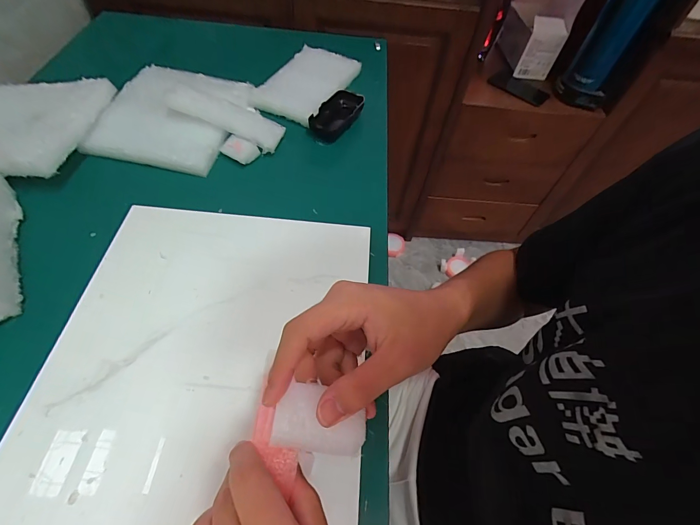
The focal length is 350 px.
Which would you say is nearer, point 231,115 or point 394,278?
point 231,115

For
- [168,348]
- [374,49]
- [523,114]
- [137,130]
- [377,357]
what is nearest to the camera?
[377,357]

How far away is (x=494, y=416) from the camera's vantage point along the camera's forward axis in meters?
0.283

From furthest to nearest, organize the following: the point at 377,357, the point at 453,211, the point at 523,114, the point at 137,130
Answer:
the point at 453,211 → the point at 523,114 → the point at 137,130 → the point at 377,357

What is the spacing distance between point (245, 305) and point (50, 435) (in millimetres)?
190

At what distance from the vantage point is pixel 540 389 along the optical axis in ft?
0.809

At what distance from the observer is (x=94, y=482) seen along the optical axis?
281 millimetres

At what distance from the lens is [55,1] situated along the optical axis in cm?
75.3

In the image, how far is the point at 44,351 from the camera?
0.350 meters

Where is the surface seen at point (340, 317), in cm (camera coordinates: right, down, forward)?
(-0.6, 3.2, 20.6)

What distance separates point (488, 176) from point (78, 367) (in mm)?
1182

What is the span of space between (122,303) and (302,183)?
0.285 metres

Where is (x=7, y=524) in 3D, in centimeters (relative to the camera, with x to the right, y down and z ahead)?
(-25.6, 19.5, 26.3)

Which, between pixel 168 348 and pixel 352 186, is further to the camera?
pixel 352 186

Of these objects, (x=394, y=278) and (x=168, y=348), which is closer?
(x=168, y=348)

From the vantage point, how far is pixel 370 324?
21.6 cm

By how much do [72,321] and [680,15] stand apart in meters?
1.205

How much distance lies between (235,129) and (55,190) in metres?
0.248

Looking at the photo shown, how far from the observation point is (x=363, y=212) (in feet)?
1.796

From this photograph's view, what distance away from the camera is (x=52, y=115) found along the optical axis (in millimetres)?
456

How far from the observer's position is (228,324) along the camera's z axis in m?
0.364

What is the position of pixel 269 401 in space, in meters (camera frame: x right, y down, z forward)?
(-0.045, 0.077, 0.195)

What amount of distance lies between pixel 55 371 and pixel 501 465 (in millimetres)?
460
